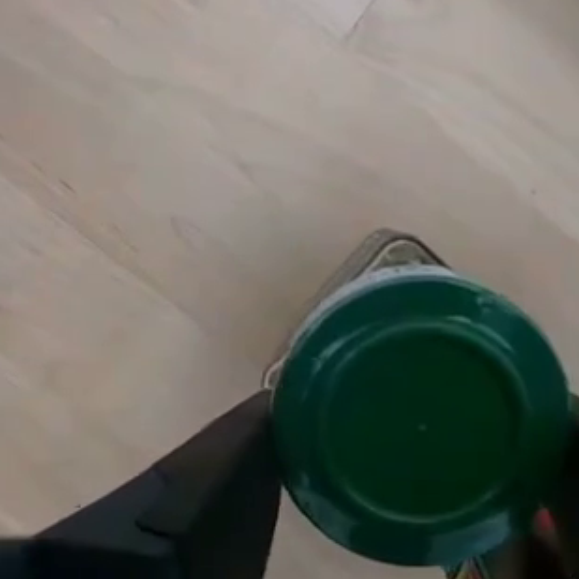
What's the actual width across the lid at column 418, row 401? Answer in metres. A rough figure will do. 0.04 metres
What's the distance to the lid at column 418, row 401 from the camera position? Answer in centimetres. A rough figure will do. 9 centimetres
